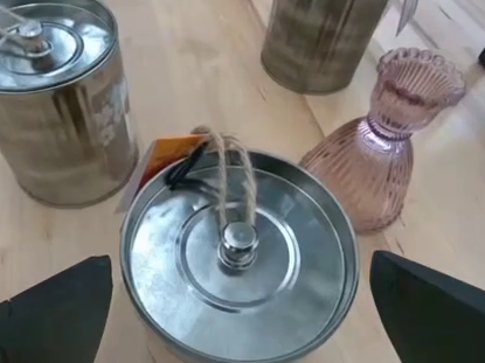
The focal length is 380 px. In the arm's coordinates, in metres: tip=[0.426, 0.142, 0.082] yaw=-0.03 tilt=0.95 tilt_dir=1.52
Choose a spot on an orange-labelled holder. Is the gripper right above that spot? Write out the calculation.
Orange-labelled holder: at (236, 284)
Going straight down, the gripper lands at: (242, 280)
Gap right in the image ≈ -0.002 m
Gap up in the image ≈ -0.001 m
Image right, in the arm's axes = (cos(yaw), sin(yaw)) = (cos(-0.03), sin(-0.03)) = (1.000, -0.030)
Image up, in the arm's axes = (-sin(yaw), cos(yaw)) = (0.030, 1.000)
Move = gap right × image right + gap up × image up = -0.002 × (1.000, -0.030) + (-0.001) × (0.030, 1.000) = (-0.002, -0.001) m
New position = tip + move = (0.426, 0.142) + (-0.002, -0.001) = (0.424, 0.141) m
Length of the move = √((-0.002)² + (-0.001)²) = 0.002 m
Lined up (within 0.02 m)? 0.002 < 0.02, so yes
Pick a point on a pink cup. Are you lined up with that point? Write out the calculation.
Pink cup: at (388, 142)
Going straight down, the gripper lands at: (242, 280)
Gap right in the image ≈ 0.082 m
Gap up in the image ≈ 0.091 m
Image right, in the arm's axes = (cos(yaw), sin(yaw)) = (cos(-0.03), sin(-0.03)) = (1.000, -0.030)
Image up, in the arm's axes = (-sin(yaw), cos(yaw)) = (0.030, 1.000)
Move = gap right × image right + gap up × image up = 0.082 × (1.000, -0.030) + 0.091 × (0.030, 1.000) = (0.085, 0.089) m
New position = tip + move = (0.426, 0.142) + (0.085, 0.089) = (0.511, 0.231) m
Length of the move = √(0.085² + 0.089²) = 0.123 m
Lined up (within 0.02 m)? 0.123 ≥ 0.02, so no
